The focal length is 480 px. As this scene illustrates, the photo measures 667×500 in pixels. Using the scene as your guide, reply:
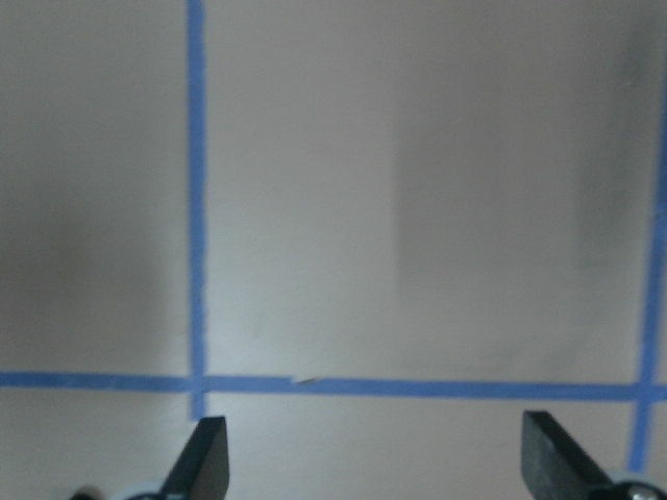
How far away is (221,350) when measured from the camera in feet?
0.90

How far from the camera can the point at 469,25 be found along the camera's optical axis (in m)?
0.24

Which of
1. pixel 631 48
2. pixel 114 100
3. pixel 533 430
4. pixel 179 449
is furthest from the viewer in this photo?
pixel 179 449

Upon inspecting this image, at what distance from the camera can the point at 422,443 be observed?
0.27 meters

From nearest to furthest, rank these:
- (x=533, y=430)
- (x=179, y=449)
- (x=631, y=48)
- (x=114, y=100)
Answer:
(x=533, y=430) → (x=631, y=48) → (x=114, y=100) → (x=179, y=449)

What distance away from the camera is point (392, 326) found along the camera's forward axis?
0.27m

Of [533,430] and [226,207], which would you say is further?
[226,207]

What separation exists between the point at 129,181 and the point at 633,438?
1.016ft

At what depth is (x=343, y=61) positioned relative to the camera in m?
0.25

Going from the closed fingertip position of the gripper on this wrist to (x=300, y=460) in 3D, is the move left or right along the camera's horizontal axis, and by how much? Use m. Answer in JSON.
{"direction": "left", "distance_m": 0.032}

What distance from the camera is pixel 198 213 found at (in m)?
0.27

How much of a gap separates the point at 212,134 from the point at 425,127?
113 mm

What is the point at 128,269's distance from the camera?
0.27 m

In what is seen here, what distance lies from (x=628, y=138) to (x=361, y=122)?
0.445 feet

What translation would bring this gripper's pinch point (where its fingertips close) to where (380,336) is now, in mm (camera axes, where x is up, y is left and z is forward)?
(10, -13, 107)

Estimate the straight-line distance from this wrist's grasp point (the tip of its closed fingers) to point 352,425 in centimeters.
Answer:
12.2

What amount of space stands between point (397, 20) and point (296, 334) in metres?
0.17

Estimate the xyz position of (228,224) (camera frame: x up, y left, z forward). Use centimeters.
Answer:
(1.4, 5.9, 26.5)

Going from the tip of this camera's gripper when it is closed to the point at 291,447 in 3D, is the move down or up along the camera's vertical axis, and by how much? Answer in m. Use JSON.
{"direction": "down", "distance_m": 0.056}

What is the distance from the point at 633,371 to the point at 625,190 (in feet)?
0.32

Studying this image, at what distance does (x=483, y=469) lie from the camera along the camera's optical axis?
27.2 cm

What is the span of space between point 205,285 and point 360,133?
4.67 inches

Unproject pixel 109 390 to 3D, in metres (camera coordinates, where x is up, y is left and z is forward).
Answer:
(-0.082, 0.132, 0.283)

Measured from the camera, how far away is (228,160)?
0.26 metres

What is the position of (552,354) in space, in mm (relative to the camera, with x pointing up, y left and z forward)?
(-56, -117, 261)

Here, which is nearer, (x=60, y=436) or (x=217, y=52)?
(x=217, y=52)
